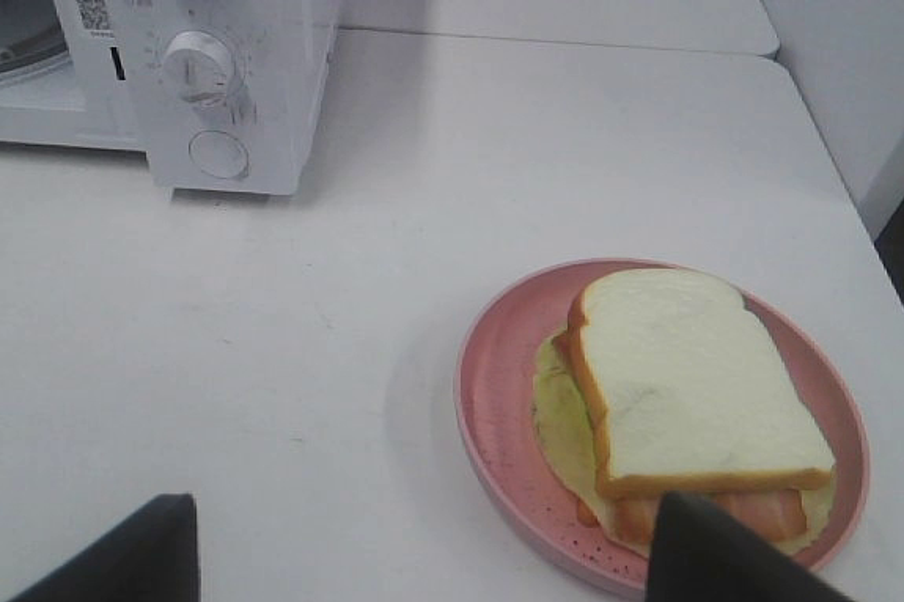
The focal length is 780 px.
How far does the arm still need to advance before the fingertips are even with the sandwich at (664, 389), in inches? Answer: Roughly 9.9 in
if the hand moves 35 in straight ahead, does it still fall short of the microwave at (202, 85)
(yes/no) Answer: No
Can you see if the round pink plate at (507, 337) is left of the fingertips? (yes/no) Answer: No
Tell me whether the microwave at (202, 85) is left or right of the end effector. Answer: Left
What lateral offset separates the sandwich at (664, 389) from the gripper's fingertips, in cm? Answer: Right by 12.1 cm
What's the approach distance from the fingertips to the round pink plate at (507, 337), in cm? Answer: Roughly 32.0 cm
